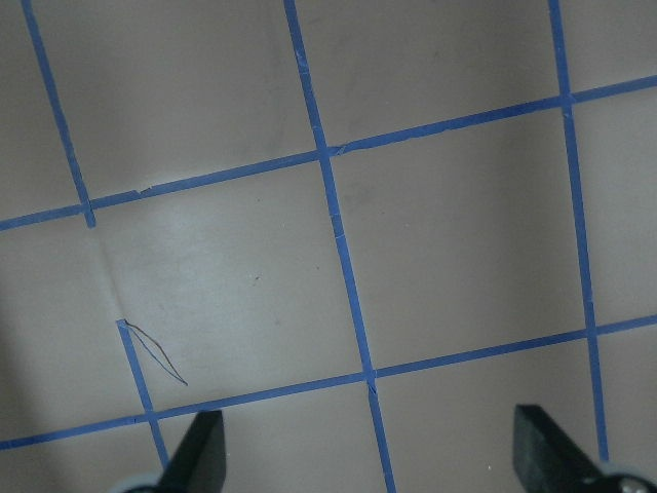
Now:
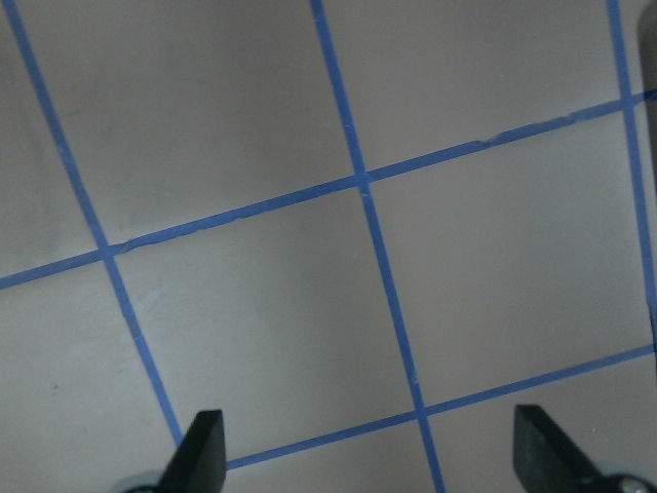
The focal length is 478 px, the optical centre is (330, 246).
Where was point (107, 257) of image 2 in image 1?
[323, 157]
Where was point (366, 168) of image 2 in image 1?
[571, 90]
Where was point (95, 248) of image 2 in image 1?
[315, 148]
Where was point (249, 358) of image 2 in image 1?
[438, 265]
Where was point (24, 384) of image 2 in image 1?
[228, 274]
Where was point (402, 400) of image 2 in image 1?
[575, 317]
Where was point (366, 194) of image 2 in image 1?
[568, 115]
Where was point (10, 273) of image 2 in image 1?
[234, 167]
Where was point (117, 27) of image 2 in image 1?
out of view
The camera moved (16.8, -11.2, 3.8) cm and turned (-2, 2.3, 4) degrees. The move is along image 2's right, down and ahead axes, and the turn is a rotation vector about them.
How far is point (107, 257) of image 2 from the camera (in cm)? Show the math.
Match in image 1: (323, 157)
Lens distortion: small
Without the rotation = (323, 157) rotated by (2, -2.3, -4) degrees = (297, 141)
Parallax in x = 297 − 107 = 190 px
Pixels from centre = 297 − 330 = -33 px
Depth = (focal length × move right − pixels from centre × move ahead) / parallax = (478 × 16.8 − (-33) × 3.8) / 190 = (8030.4 − (-125.4)) / 190 = 8155.8 / 190 = 42.9 cm
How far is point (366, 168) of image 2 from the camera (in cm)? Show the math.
Match in image 1: (571, 90)
Lens distortion: small
Without the rotation = (571, 90) rotated by (2, -2.3, -4) degrees = (538, 59)
Parallax in x = 538 − 366 = 172 px
Pixels from centre = 538 − 330 = 208 px
Depth = (focal length × move right − pixels from centre × move ahead) / parallax = (478 × 16.8 − 208 × 3.8) / 172 = (8030.4 − 790.4) / 172 = 7240 / 172 = 42.1 cm
